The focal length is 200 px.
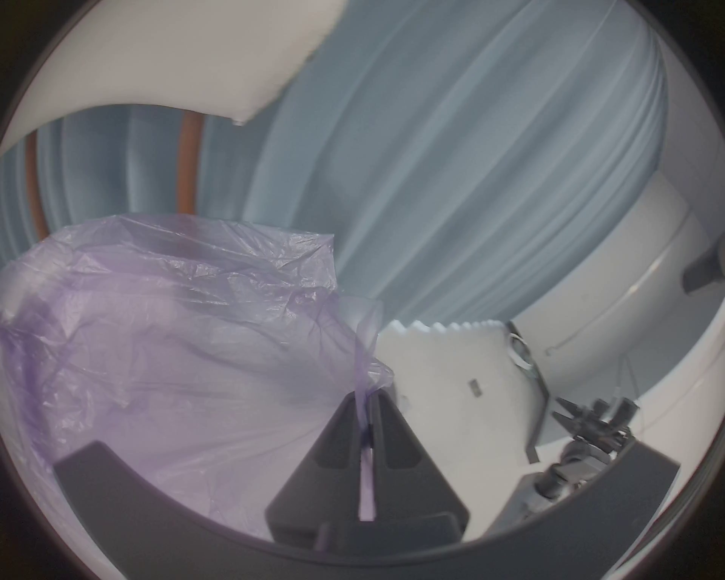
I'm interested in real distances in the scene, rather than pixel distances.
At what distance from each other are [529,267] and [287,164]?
1.260m

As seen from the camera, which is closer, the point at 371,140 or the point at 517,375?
the point at 371,140

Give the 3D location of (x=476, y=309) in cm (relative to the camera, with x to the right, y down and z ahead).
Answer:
(75.0, 12.9, 117.7)

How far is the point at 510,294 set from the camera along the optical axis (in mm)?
1159

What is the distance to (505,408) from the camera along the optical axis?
1043 mm

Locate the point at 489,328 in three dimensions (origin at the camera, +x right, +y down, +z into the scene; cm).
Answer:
(121.0, 37.0, 164.7)

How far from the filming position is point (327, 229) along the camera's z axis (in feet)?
1.346

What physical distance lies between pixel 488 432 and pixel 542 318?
146.2 centimetres

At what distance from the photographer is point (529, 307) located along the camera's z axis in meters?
1.682

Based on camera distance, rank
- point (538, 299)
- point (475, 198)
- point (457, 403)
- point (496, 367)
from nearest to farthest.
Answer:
point (475, 198)
point (457, 403)
point (496, 367)
point (538, 299)

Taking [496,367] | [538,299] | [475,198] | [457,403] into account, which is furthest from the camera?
[538,299]

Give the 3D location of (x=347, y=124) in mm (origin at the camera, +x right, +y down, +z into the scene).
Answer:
(-27, -286, 276)

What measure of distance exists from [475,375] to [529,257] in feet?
2.575

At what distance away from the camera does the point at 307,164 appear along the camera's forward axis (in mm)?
306

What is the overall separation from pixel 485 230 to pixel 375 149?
407 millimetres

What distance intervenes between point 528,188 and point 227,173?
702mm

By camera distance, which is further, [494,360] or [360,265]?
[494,360]

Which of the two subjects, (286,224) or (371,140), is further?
(286,224)

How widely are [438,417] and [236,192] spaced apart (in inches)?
40.95

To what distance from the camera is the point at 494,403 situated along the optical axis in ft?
3.333

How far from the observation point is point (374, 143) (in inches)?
11.66

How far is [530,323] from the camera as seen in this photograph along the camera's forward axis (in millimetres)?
1674

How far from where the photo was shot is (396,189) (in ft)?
1.365
